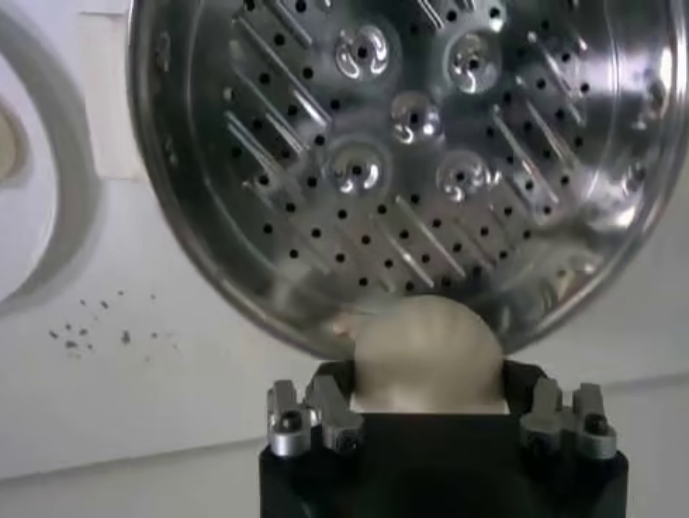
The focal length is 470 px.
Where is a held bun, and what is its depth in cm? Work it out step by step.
Position in the image: (422, 352)
Edge pixels: (355, 354), (502, 354)
Apparent size = 502 - 355 = 147 px
Actual size ≈ 7.4 cm
Distance from the camera = focal length * actual size / apparent size = 470 * 7.4 / 147 = 23.7 cm
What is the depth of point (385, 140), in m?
0.312
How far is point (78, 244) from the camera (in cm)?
45.4
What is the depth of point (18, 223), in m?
0.426
